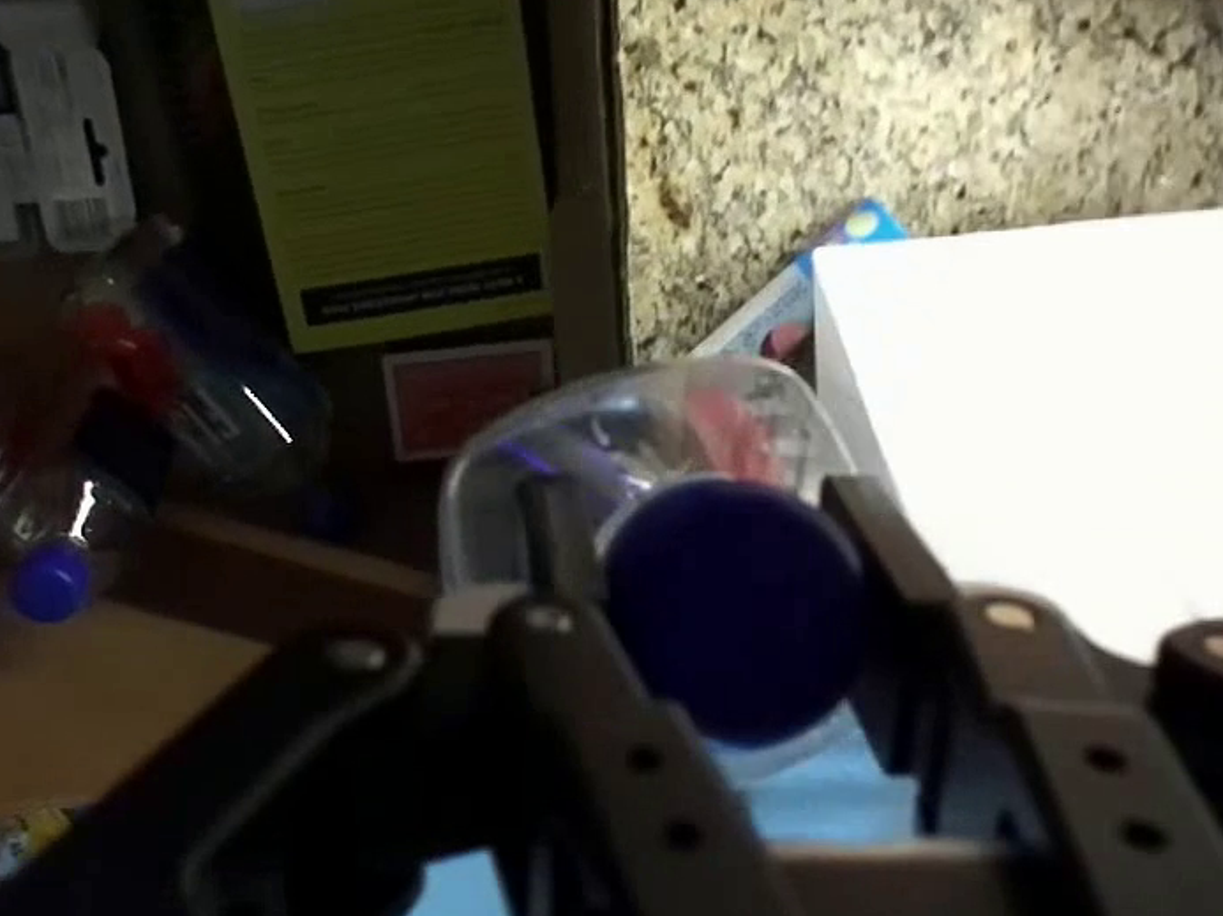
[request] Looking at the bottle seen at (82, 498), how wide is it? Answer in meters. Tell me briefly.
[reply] I'd put it at 0.058 meters.
